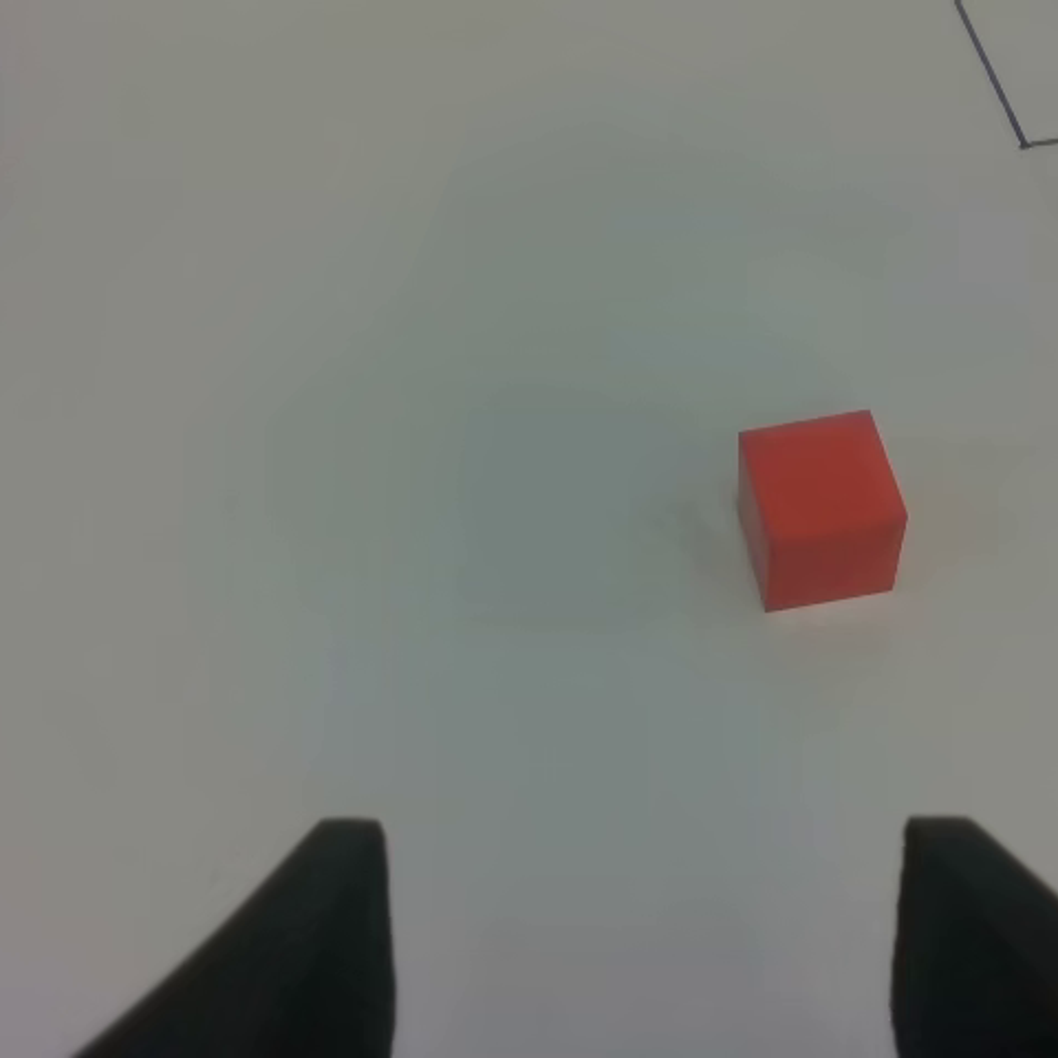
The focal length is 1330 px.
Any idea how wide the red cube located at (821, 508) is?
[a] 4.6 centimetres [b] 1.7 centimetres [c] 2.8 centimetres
a

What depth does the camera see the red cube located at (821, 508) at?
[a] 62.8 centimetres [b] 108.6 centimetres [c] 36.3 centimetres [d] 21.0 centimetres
c

